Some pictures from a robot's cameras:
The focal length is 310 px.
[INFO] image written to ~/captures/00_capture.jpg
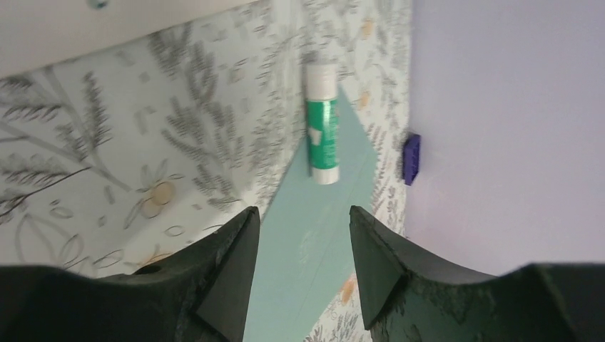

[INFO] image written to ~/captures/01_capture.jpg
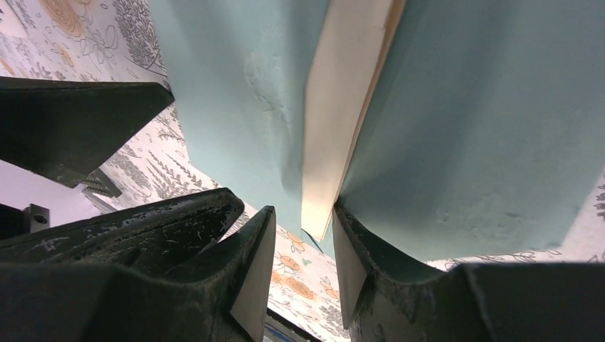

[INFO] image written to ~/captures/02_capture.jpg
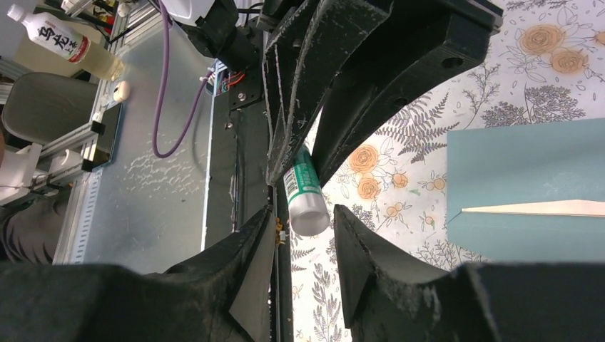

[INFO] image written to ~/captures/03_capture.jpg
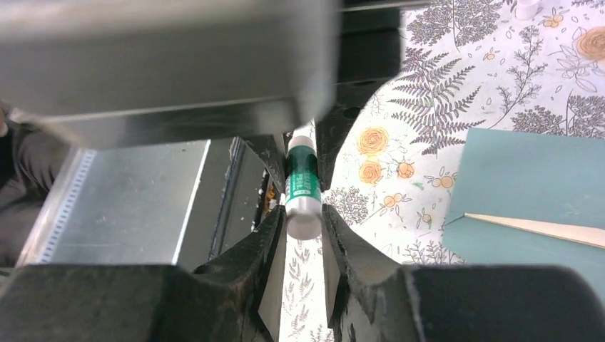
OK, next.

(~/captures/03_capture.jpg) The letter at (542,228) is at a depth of 0.263 meters.
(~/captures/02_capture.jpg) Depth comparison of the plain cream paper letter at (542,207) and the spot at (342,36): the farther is the plain cream paper letter at (542,207).
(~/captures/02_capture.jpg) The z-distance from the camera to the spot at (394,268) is 0.073 meters.
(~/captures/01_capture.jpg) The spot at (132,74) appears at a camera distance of 0.181 meters.
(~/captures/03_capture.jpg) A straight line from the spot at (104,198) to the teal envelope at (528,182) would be 0.660 meters long.
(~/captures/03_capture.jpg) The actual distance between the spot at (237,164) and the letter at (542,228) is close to 0.363 meters.
